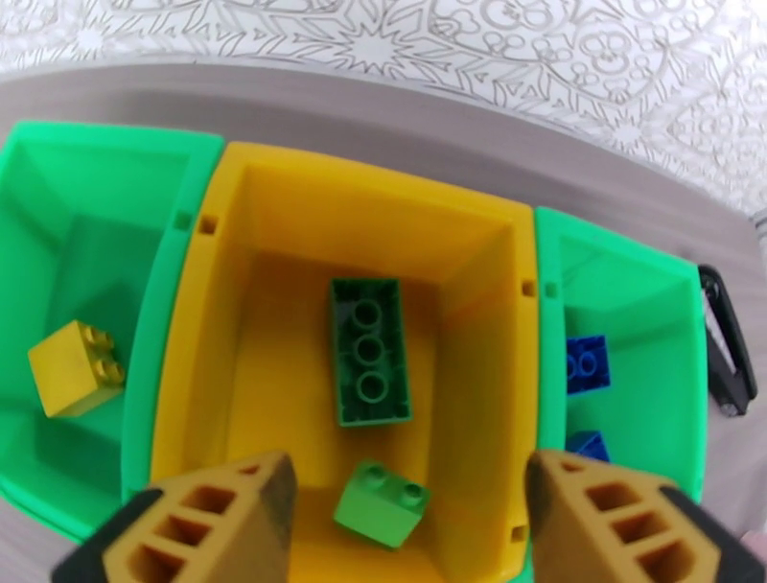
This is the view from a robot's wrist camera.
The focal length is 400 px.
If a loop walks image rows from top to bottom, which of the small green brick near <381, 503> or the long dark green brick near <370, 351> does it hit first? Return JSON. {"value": "the long dark green brick"}
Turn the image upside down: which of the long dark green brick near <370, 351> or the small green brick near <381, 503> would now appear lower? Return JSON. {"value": "the long dark green brick"}
